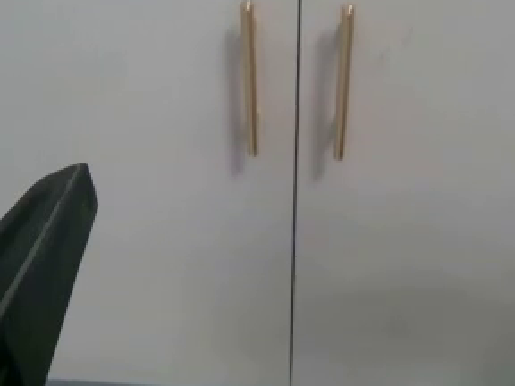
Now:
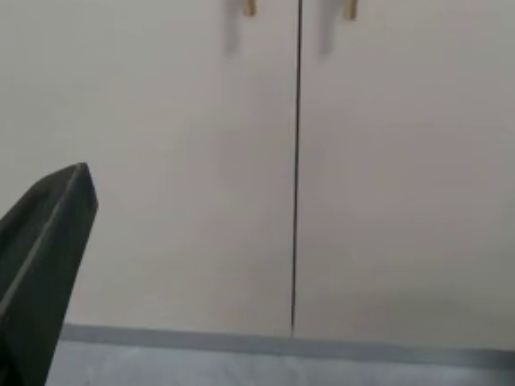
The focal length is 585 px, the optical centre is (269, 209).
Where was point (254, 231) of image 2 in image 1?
[256, 309]
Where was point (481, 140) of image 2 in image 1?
[455, 242]
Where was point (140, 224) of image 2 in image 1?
[154, 302]
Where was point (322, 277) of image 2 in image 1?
[317, 346]
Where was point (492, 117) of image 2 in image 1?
[463, 224]
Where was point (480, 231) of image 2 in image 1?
[455, 311]
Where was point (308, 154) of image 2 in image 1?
[303, 250]
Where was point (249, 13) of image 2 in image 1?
[252, 153]
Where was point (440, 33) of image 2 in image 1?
[417, 161]
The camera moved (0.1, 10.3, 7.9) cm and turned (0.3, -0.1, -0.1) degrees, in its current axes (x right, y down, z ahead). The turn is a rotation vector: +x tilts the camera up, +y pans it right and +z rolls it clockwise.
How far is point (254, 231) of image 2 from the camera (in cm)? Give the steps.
Same point in image 1: (256, 309)
Lens distortion: small
With the camera's turn undone = (256, 309) rotated by (-0.3, 0.1, 0.1) degrees = (257, 312)
Disparity in y = 312 - 231 = 81 px
Pixels from centre = 312 - 209 = 103 px
Depth = (focal length · move down - pixels from centre · move ahead) / disparity = (585 · 10.3 - 103 · 7.9) / 81 = (6025.5 - 813.7) / 81 = 5211.8 / 81 = 64.3 cm
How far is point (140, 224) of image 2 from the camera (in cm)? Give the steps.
Same point in image 1: (154, 302)
Lens distortion: small
With the camera's turn undone = (154, 302) rotated by (-0.3, 0.1, 0.1) degrees = (155, 305)
Disparity in y = 305 - 224 = 81 px
Pixels from centre = 305 - 209 = 96 px
Depth = (focal length · move down - pixels from centre · move ahead) / disparity = (585 · 10.3 - 96 · 7.9) / 81 = (6025.5 - 758.4) / 81 = 5267.1 / 81 = 65.0 cm
